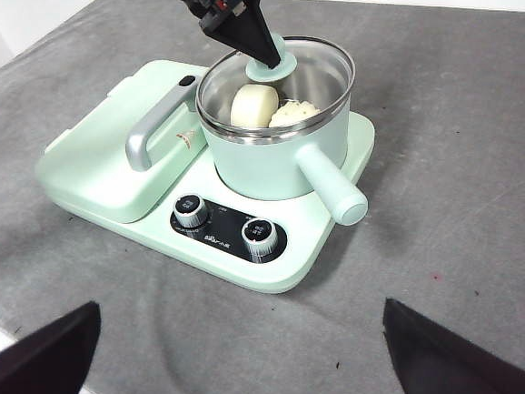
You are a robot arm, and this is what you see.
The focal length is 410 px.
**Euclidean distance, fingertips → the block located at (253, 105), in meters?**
Roughly 0.342 m.

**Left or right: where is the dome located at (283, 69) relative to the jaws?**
Right.

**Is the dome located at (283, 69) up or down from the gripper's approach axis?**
Up.

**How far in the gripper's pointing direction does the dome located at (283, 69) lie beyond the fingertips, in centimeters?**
Roughly 30.9 cm.

